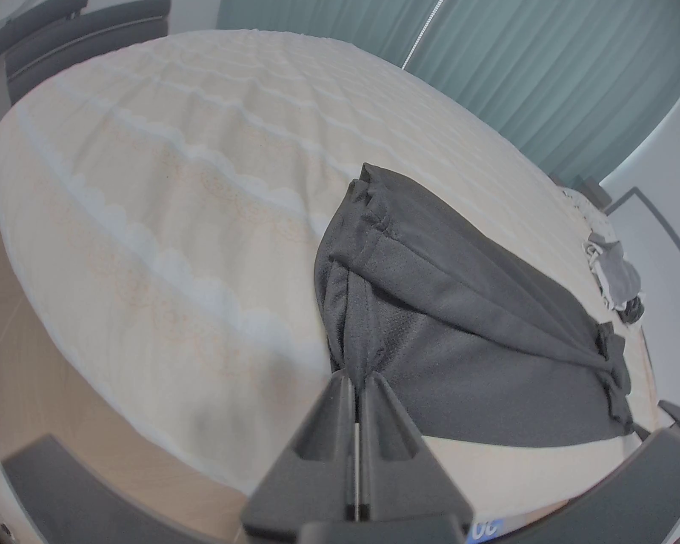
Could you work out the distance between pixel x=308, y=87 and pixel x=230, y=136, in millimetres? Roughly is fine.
185 mm
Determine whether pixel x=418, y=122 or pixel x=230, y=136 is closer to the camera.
pixel x=230, y=136
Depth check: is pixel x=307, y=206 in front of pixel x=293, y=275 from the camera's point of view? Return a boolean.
false
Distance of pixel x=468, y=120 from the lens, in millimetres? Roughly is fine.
640 mm
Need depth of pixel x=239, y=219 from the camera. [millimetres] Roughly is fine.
125 mm
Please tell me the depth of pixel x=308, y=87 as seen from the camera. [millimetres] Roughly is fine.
252 mm
